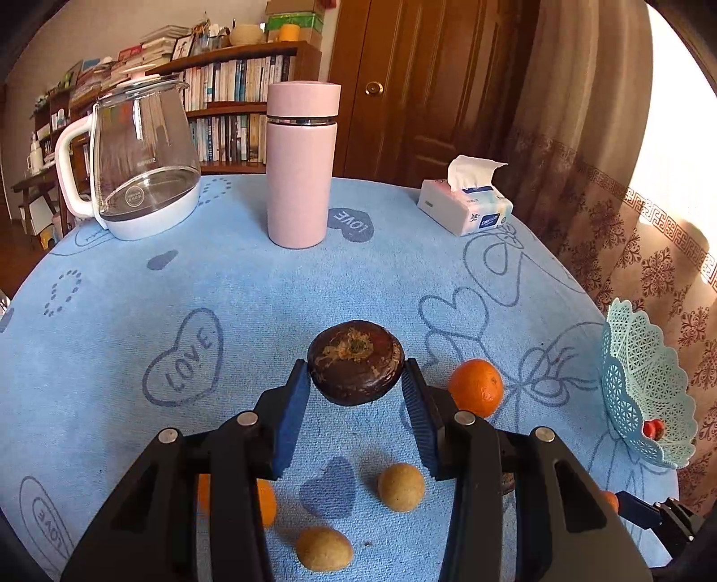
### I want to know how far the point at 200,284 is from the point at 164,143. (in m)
about 0.184 m

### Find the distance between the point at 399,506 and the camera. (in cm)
about 10.6 cm

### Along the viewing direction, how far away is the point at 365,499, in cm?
about 11.9 cm

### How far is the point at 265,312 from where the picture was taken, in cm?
about 20.3 cm

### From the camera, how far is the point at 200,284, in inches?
about 8.2 in

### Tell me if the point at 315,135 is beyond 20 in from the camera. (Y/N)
N

